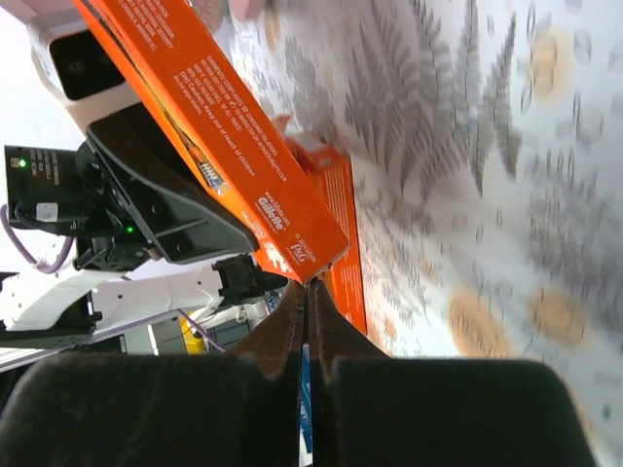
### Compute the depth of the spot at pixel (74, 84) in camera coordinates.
Approximately 193 mm

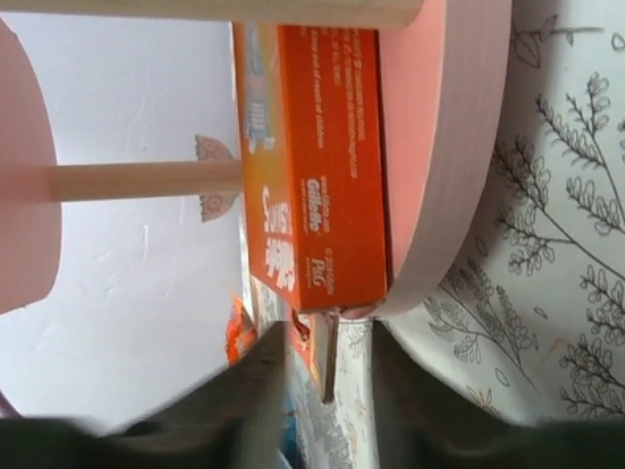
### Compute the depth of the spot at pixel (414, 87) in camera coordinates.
Approximately 115 mm

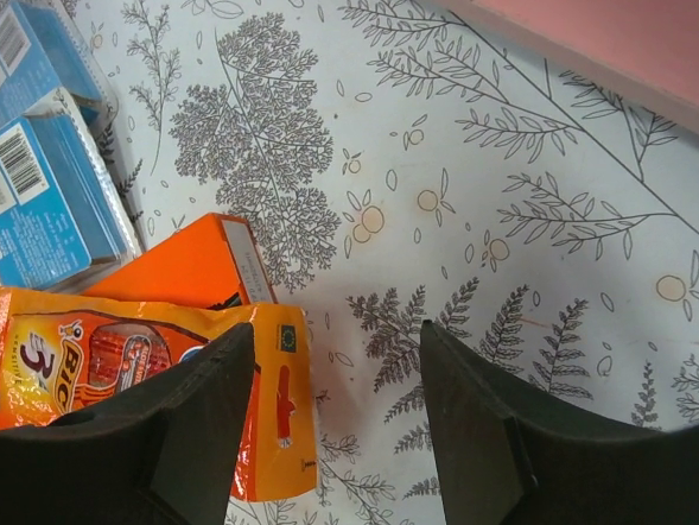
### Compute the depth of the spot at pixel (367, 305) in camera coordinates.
Approximately 195 mm

